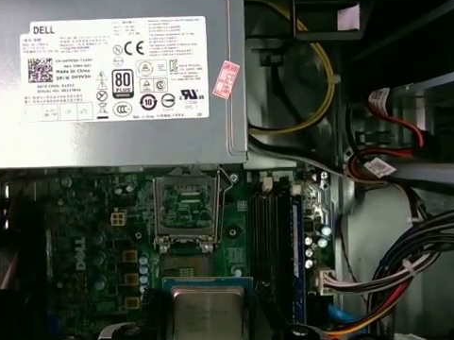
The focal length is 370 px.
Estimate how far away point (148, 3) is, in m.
0.15
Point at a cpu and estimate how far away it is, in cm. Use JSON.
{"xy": [207, 323], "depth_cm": 15.1}
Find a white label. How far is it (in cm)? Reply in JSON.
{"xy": [89, 68], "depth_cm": 15.5}
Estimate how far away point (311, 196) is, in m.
0.30
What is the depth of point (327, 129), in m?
0.31
